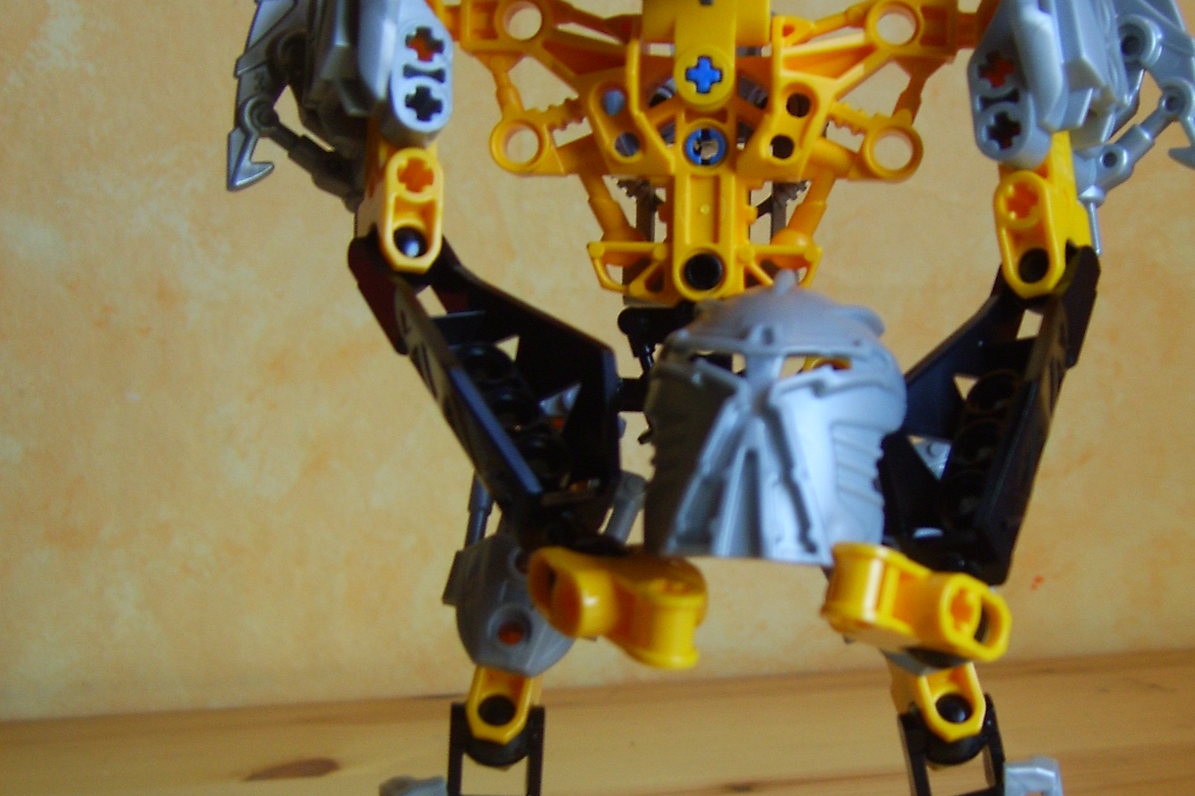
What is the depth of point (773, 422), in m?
0.254
